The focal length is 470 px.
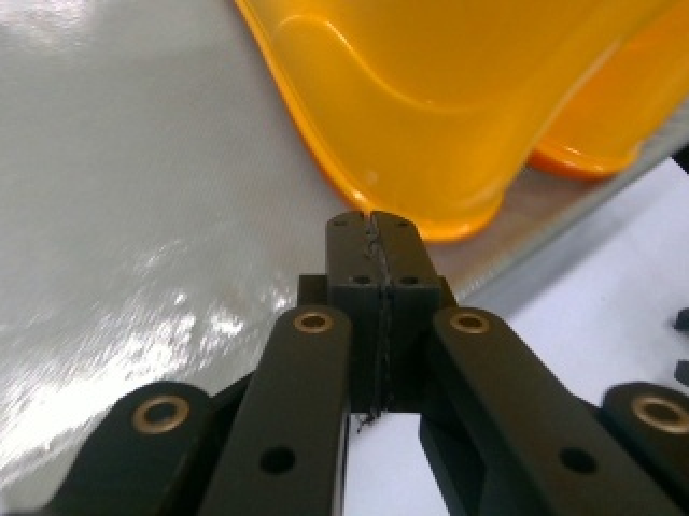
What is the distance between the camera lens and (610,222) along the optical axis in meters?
0.44

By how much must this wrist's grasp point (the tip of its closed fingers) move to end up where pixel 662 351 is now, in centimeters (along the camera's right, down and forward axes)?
(26.0, 7.7, 28.5)

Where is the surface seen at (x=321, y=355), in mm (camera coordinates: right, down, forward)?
(-3, 15, 70)

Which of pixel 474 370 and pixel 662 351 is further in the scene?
pixel 662 351

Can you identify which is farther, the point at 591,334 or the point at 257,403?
the point at 591,334

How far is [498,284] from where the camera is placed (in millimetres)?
375

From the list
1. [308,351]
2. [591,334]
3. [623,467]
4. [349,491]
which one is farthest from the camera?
[591,334]

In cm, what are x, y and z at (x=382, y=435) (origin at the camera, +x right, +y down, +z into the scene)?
(2.5, 11.7, 30.7)

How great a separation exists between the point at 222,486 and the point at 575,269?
413mm

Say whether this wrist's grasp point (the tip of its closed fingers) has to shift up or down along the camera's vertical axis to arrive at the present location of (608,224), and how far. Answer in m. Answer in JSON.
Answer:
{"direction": "up", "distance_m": 0.033}

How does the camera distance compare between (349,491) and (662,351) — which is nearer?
(349,491)

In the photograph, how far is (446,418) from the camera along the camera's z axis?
3.12 inches

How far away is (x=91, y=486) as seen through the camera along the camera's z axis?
0.163 ft

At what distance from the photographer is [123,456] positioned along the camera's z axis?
0.176 feet

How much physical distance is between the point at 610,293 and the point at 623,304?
1.4 cm

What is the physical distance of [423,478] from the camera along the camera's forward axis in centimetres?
30.3

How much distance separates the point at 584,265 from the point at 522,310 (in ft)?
0.27

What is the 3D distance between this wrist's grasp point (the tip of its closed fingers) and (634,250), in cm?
41.0

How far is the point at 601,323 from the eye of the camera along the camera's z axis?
389 millimetres

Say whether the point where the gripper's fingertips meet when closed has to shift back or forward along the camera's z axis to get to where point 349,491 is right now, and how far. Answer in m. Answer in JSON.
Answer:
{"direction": "forward", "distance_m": 0.177}

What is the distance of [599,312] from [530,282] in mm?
67

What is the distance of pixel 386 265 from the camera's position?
94 millimetres

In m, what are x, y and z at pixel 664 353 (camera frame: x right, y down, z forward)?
(0.270, 0.081, 0.396)

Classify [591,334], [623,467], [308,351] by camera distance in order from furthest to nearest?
[591,334] > [308,351] > [623,467]

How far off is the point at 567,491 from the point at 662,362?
1.396 feet

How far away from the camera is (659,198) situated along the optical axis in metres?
0.47

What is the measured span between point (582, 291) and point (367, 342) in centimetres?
36.5
